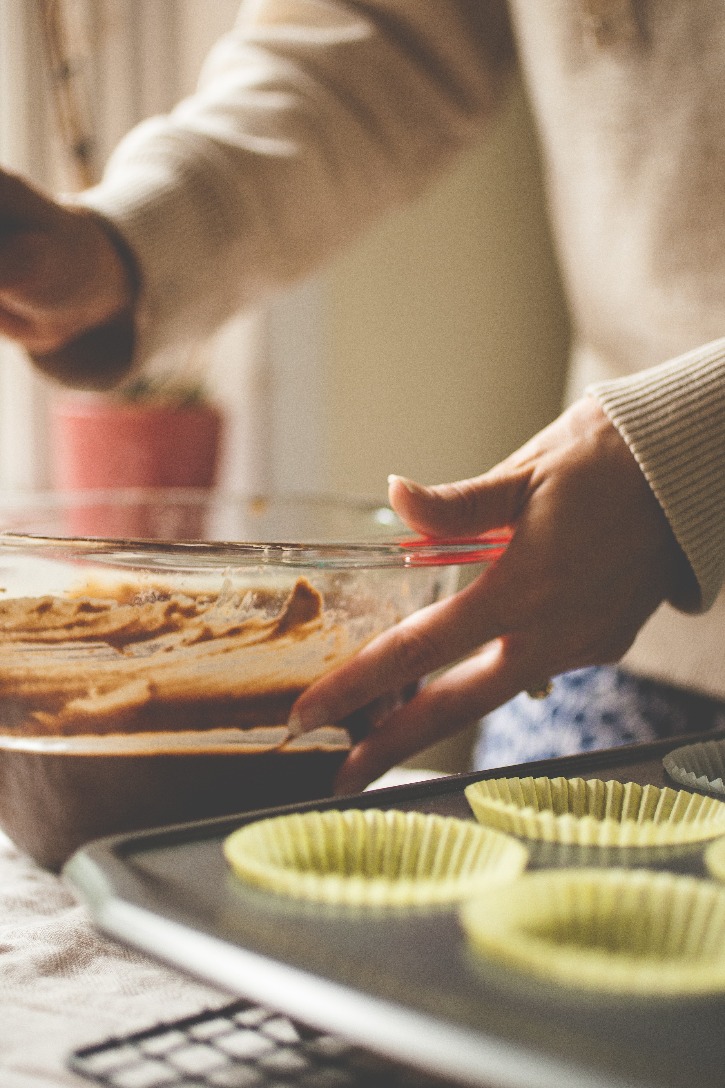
In this image, the depth of the pink flower pot at pixel (129, 457) is roughly 99.7 centimeters.
Along the camera's viewing axis, pixel (623, 216) is 71.2 centimeters out.
Between pixel (577, 882) and pixel (62, 748), the lens is nearest to pixel (577, 882).
Straight-line distance, the pink flower pot at pixel (129, 457) to pixel (577, 882): 69.0 centimeters.
Measured from the camera, pixel (665, 400) is 51.5 centimeters away.
